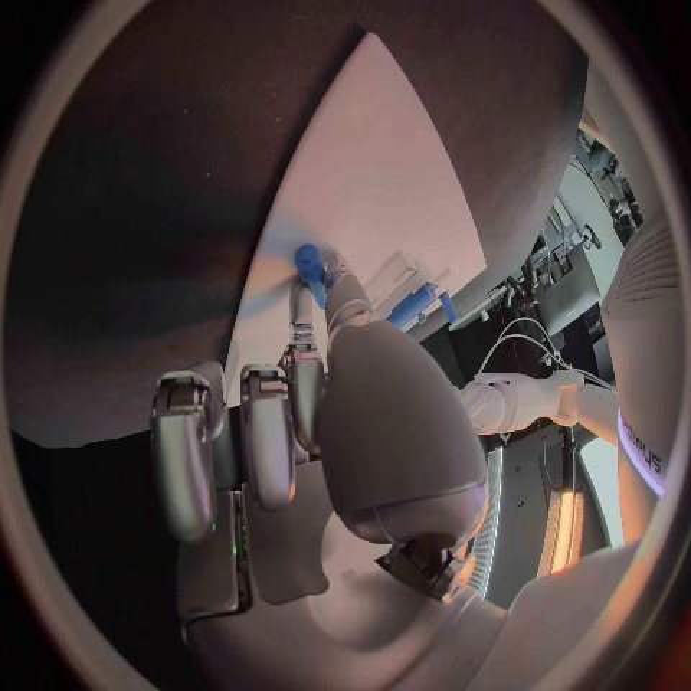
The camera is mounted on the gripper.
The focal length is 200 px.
Query: Which has the larger distance to the camera, pixel <305, 136> or pixel <376, 238>?
Result: pixel <376, 238>
Query: How far is the board at <380, 173> away from pixel <353, 228>, in cm? Digits only.
Result: 3
Query: How much distance lies between pixel <357, 184> and pixel <256, 346>, point to point, in cm? Digits only.
Result: 14
Query: In this picture, how far from the camera is the board at <380, 173>, in cm? Digits only.
Result: 8
Query: Which sits closer to the camera, pixel <357, 184> or pixel <495, 272>, in this frame?
Result: pixel <357, 184>
Query: From where the camera stands, is pixel <353, 228> or pixel <256, 346> closer?
Result: pixel <353, 228>
Query: Guess how far pixel <333, 222> is from the lens. Answer in cm. Digits only.
Result: 10
